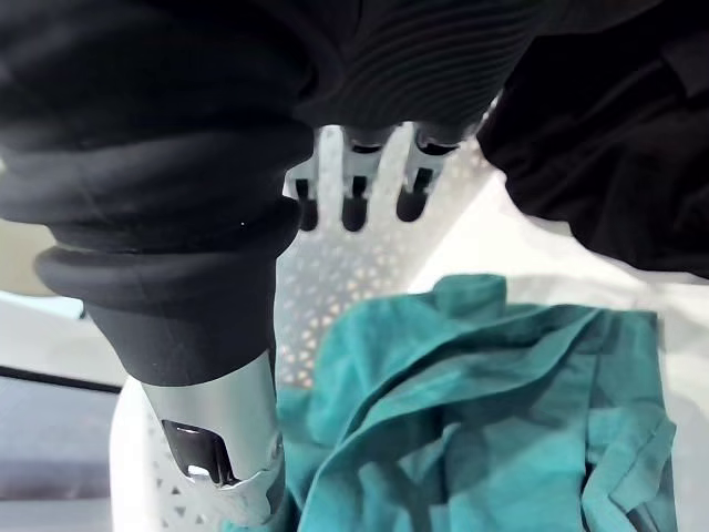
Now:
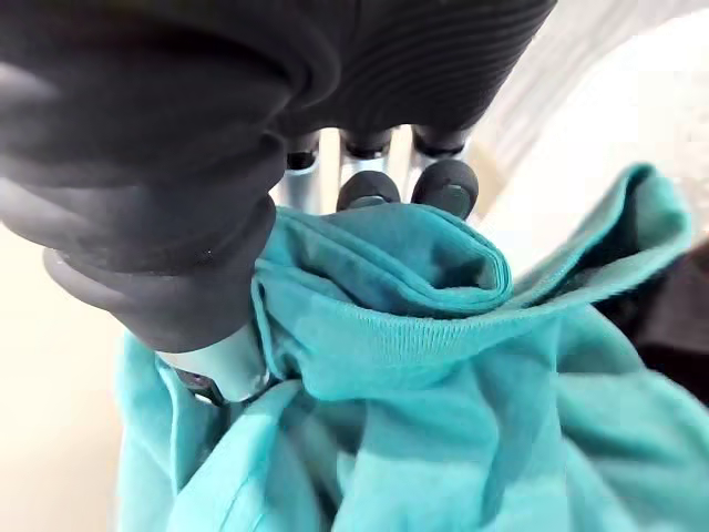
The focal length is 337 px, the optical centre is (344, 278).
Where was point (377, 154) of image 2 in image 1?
on the gripper
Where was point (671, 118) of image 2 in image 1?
out of view
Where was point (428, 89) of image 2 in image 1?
on the gripper
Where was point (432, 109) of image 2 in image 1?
on the gripper
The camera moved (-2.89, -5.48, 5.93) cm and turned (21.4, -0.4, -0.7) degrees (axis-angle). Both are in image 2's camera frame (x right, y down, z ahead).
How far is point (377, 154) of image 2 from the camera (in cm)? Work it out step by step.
Same point in image 1: it moves with the camera, so can't triangulate
Depth ≈ 11.5 cm
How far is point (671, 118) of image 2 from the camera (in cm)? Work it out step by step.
Same point in image 1: out of view, so can't triangulate
Depth ≈ 12.0 cm
